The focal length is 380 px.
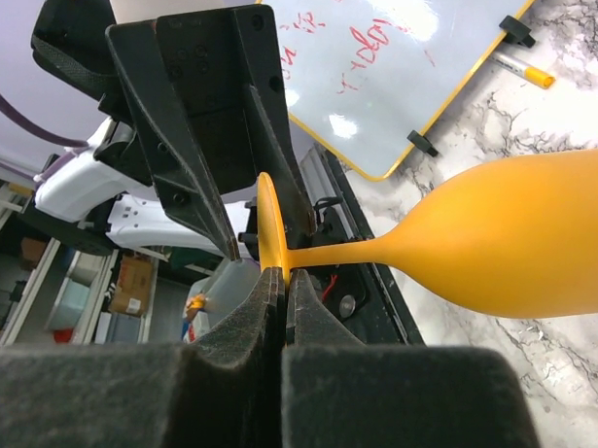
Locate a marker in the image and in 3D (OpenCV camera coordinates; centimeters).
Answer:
[524,69], at (23.7, -16.2, 39.4)

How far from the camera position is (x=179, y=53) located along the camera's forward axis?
0.190 meters

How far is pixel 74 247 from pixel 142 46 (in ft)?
1.400

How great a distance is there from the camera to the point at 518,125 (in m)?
0.385

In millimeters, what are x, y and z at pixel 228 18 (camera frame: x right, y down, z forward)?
(-37, -106, 197)

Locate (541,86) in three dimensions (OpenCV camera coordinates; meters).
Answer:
(0.243, -0.138, 0.377)

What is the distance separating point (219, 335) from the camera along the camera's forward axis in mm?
81

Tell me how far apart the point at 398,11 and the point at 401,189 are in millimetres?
213

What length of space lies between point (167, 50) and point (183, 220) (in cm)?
8.6

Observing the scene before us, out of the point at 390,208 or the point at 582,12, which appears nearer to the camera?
the point at 582,12

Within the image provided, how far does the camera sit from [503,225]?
146 mm

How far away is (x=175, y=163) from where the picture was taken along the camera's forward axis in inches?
8.10

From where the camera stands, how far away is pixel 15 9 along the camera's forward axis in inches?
21.59

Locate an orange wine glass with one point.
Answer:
(519,239)

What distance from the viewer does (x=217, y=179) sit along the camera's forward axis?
23.0 centimetres

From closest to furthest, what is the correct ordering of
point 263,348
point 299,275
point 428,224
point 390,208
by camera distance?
point 263,348
point 299,275
point 428,224
point 390,208

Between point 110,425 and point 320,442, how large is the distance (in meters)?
0.016

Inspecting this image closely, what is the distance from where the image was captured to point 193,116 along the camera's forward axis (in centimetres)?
20.7

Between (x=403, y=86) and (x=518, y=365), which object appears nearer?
(x=518, y=365)
